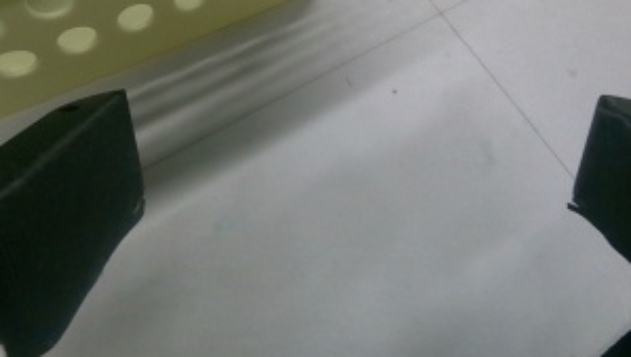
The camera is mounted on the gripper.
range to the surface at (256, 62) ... 14.1 centimeters
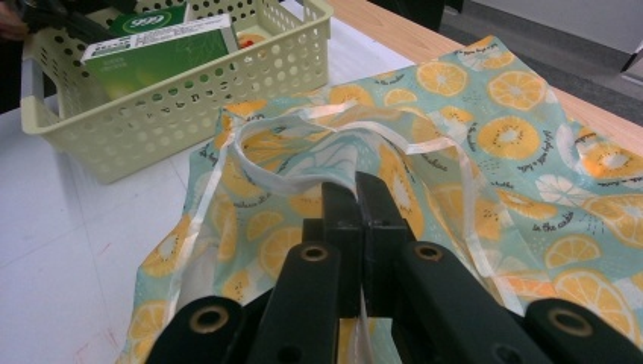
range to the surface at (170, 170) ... 33.4 centimeters
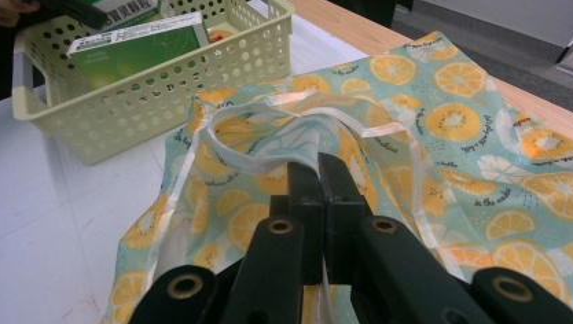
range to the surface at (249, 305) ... 4.9 centimeters
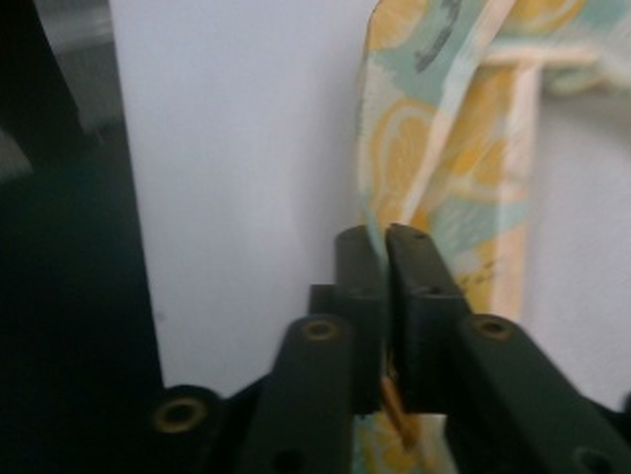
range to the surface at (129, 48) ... 18.3 centimeters
